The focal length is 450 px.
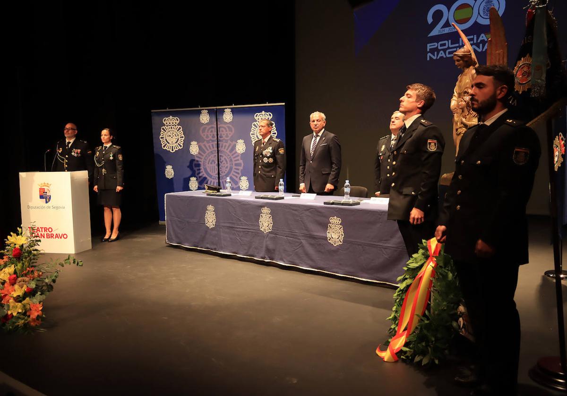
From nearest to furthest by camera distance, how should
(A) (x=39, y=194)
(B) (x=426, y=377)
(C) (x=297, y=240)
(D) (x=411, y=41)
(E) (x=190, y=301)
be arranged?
(B) (x=426, y=377)
(E) (x=190, y=301)
(C) (x=297, y=240)
(A) (x=39, y=194)
(D) (x=411, y=41)

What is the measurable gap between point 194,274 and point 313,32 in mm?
5473

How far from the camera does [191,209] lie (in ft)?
16.8

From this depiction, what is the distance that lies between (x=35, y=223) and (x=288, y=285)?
334cm

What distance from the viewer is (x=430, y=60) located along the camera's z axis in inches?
270

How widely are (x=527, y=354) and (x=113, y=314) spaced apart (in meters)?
2.69

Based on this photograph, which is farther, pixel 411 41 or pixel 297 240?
pixel 411 41

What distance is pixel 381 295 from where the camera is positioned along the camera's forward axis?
3.55m

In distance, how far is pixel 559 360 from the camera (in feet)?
7.34

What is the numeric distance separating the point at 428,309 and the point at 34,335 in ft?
8.08

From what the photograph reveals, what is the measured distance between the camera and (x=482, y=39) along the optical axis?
638 cm

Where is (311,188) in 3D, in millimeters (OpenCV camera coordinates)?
(325, -115, 5176)

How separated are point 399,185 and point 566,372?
51.9 inches

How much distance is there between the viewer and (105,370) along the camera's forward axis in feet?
7.80

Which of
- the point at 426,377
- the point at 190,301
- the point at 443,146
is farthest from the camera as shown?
the point at 190,301

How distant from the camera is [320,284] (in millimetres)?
3867

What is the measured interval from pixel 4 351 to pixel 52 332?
32 cm

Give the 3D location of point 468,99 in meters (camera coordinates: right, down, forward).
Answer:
(1.35, -0.72, 3.26)

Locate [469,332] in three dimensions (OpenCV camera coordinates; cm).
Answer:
(96, 69, 230)

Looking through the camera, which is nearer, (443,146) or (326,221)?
(443,146)

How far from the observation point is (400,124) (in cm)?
406

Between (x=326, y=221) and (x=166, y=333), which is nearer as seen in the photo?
(x=166, y=333)

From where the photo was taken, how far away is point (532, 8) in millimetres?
2281
